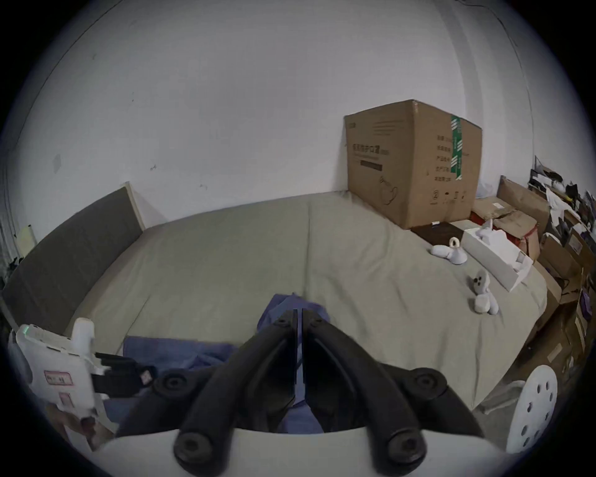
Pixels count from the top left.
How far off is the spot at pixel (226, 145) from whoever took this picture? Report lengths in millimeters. 870 millimeters
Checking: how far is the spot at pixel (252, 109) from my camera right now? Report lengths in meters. 0.79 meters
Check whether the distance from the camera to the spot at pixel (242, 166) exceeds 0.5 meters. yes
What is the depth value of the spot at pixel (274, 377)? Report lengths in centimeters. 6 centimeters
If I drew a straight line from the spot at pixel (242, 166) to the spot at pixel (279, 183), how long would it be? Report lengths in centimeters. 25 centimeters
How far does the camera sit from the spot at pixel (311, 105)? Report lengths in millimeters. 827 millimeters
